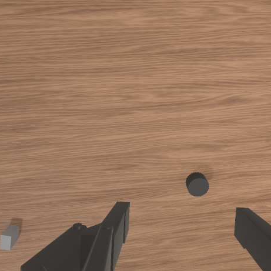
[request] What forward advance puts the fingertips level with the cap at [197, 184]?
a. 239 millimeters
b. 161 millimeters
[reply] a.
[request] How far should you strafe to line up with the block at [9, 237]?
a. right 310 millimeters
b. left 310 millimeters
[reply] b.
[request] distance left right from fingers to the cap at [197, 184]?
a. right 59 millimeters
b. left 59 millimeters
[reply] a.
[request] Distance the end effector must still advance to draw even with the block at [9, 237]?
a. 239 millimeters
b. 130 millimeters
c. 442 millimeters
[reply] a.
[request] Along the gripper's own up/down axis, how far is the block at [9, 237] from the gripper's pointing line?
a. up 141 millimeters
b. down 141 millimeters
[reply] b.
